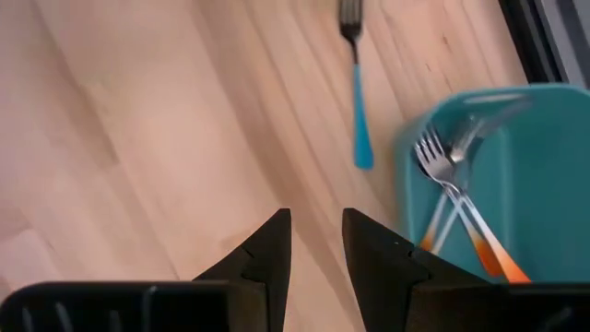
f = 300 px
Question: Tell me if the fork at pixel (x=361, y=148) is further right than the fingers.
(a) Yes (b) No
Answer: a

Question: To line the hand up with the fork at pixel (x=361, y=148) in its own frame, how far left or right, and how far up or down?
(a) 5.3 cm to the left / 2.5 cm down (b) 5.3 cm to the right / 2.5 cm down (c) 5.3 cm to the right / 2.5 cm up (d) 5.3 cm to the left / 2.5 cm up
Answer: b

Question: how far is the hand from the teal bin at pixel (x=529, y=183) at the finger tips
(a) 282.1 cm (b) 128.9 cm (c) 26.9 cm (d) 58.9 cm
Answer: c

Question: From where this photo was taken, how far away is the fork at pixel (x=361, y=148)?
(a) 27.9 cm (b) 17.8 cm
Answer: a

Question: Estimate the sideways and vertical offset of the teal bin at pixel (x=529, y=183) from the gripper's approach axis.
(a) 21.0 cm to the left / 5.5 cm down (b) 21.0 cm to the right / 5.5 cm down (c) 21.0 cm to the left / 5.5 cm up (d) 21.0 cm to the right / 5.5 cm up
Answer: b

